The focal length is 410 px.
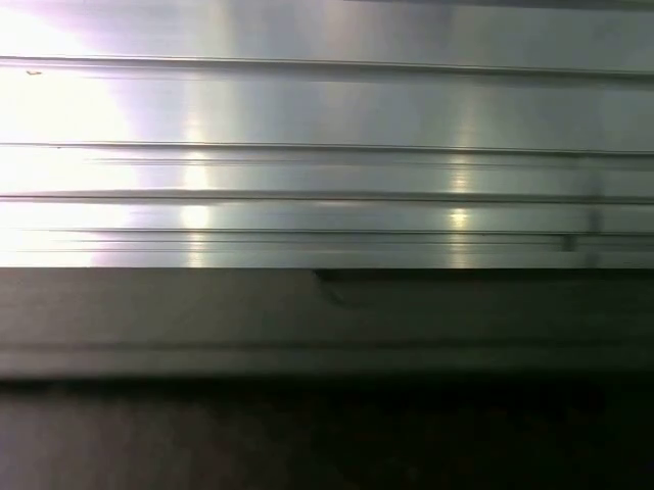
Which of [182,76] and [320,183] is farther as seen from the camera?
[320,183]

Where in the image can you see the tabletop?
(327, 153)

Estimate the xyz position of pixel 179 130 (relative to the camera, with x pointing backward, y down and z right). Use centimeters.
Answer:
(-20.2, -6.0, -7.4)

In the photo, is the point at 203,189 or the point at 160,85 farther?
the point at 203,189

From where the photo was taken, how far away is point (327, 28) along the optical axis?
0.610 feet

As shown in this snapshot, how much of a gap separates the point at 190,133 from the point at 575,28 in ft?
0.637

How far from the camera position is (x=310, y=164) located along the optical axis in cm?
21.9

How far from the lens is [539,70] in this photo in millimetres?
193

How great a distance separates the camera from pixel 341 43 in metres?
0.186

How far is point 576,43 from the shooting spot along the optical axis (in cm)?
19.2

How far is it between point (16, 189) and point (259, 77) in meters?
0.141

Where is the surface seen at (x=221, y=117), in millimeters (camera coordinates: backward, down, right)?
(-200, -66, -53)

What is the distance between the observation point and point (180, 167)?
21.4cm

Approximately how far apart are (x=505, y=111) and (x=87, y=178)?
223mm

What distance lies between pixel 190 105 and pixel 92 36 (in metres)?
0.050

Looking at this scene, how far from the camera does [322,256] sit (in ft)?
0.684

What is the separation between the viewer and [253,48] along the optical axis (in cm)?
18.5
